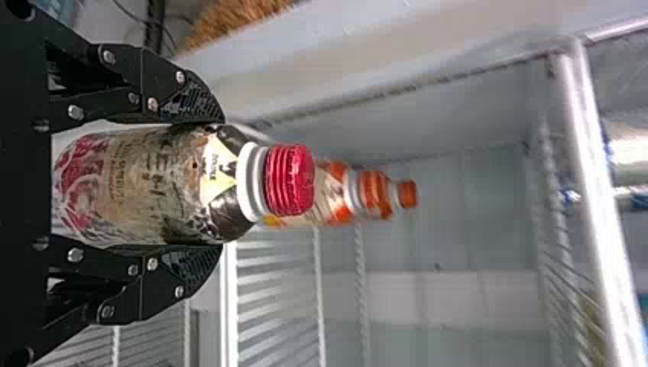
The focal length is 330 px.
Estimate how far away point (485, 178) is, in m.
0.529
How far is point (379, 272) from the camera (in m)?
0.585
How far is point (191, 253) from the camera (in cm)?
14.0
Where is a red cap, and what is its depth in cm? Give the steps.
Position in the image: (289, 179)
Endpoints: (289, 146), (289, 214)
Size in pixels = 214 − 146 = 68 px
True size ≈ 2.9 cm
Depth = focal length × true size ÷ size in pixels = 330 × 2.9 ÷ 68 = 14.1 cm
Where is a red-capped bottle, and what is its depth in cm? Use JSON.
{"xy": [179, 184], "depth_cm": 13.4}
